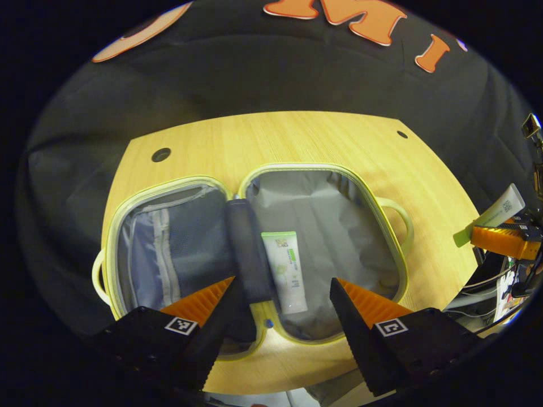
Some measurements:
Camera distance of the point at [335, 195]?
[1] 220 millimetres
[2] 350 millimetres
2
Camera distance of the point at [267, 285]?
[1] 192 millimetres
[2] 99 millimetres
1
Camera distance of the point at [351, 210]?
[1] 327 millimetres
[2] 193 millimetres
1
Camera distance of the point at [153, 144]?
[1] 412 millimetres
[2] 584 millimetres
1
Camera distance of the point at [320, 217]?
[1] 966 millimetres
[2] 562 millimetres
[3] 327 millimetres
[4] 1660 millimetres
3
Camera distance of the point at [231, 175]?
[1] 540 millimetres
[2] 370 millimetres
2
